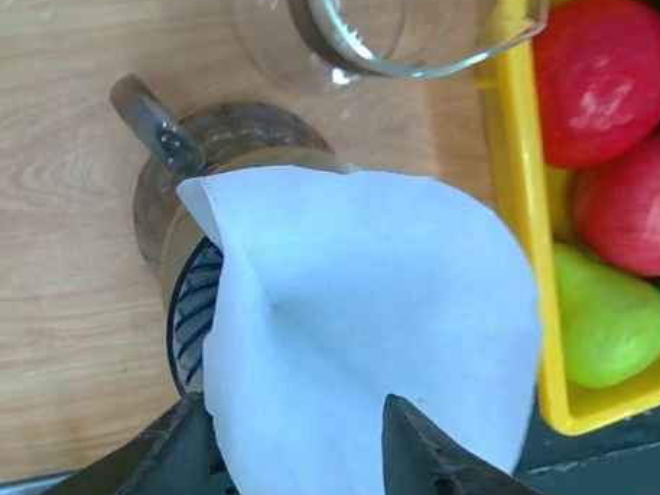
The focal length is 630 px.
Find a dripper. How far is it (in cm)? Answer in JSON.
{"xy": [185, 303], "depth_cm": 18.0}
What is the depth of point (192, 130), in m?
0.28
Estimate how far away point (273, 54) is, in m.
0.31
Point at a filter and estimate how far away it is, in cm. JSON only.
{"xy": [370, 325], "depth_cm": 19.2}
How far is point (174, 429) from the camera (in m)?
0.11
